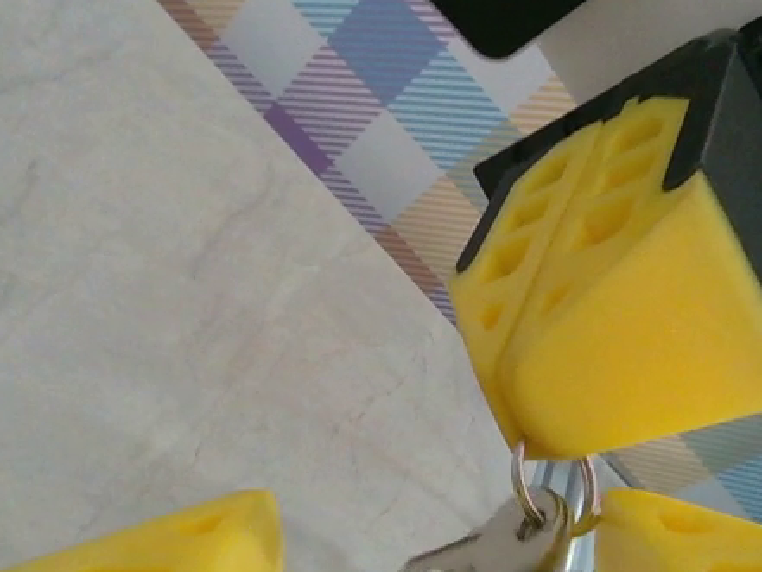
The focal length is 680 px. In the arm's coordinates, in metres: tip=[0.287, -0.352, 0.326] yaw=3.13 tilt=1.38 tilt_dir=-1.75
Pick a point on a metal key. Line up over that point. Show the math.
Metal key: at (514, 555)
Spot straight below the gripper: (438, 525)
Offset right in the picture ≈ 0.007 m
Offset up in the picture ≈ -0.005 m
Picture right, in the arm's axes = (cos(yaw), sin(yaw)) = (cos(3.13), sin(3.13)) = (-1.000, 0.012)
Picture up, in the arm's axes = (-sin(yaw), cos(yaw)) = (-0.012, -1.000)
Move = offset right × picture right + offset up × picture up = 0.007 × (-1.000, 0.012) + (-0.005) × (-0.012, -1.000) = (-0.007, 0.005) m
New position = tip + move = (0.287, -0.352) + (-0.007, 0.005) = (0.280, -0.347) m
Distance to move = √((-0.007)² + 0.005²) = 0.009 m
Lined up before moving (within 0.02 m)? 0.009 < 0.02, so yes
